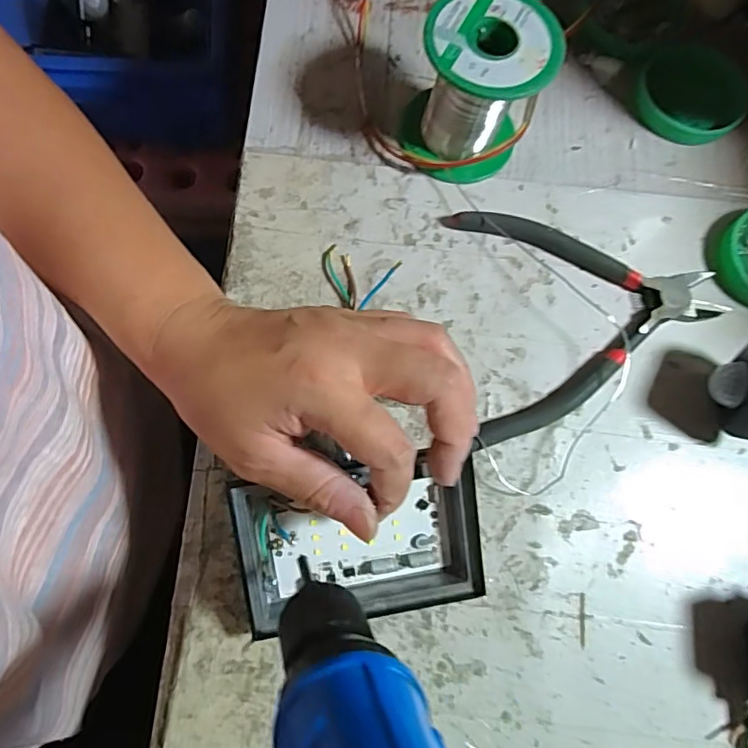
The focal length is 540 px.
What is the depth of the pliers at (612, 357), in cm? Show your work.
Edge pixels: (440, 218), (729, 309)
Physical size across the view ≈ 16.8 cm
Size in the image = √((729 - 440)² + (309 - 218)²) = 303 px
Distance = focal length · physical size / size in the image = 540 · 16.8 / 303 = 29.9 cm
